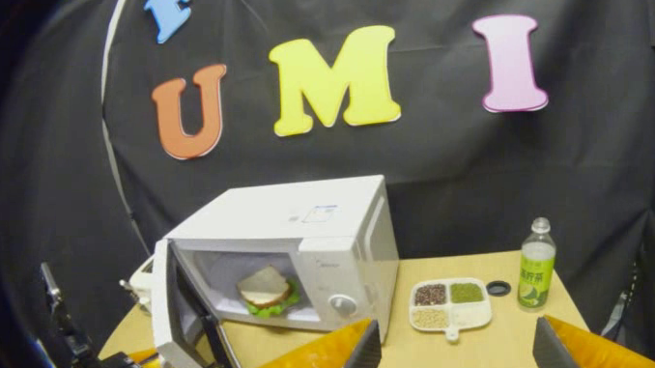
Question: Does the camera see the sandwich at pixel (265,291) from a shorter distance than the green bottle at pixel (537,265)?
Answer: No.

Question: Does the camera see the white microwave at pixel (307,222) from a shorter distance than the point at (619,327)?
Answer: Yes.

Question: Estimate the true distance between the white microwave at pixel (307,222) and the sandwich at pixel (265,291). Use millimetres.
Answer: Roughly 256 mm.

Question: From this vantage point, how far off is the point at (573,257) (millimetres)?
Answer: Roughly 655 mm from the viewpoint.

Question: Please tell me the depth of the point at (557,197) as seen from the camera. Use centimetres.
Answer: 63.9 cm from the camera.

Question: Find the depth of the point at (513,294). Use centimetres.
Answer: Maybe 49.2 cm.

